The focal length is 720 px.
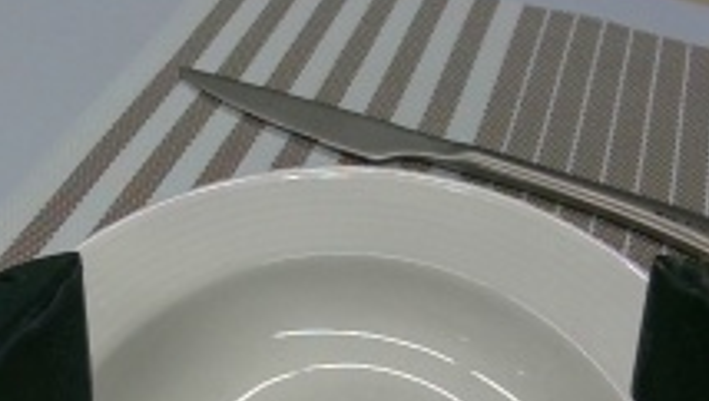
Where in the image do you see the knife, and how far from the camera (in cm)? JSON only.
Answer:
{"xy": [462, 157], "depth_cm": 27.8}

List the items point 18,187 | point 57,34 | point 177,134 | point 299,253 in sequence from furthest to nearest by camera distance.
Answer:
point 57,34 → point 177,134 → point 18,187 → point 299,253

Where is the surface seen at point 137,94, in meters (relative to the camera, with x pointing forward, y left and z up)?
(0.298, 0.091, 0.044)

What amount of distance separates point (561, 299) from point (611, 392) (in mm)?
28

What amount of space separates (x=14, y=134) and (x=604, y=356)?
228 millimetres

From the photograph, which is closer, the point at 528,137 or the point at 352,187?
the point at 352,187

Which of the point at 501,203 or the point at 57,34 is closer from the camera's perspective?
the point at 501,203

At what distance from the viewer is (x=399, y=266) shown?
21.5 centimetres

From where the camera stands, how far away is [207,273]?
204 millimetres

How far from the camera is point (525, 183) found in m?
0.273

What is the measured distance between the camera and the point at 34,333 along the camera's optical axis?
0.215ft

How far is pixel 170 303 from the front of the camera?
197mm

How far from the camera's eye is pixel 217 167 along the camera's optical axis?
0.272m

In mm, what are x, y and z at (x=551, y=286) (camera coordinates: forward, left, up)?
(207, -55, -25)

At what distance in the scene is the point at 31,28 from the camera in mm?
327

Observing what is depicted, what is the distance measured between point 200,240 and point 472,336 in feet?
0.273

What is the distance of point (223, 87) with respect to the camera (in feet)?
0.982

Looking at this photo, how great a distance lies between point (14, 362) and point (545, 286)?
0.168 m
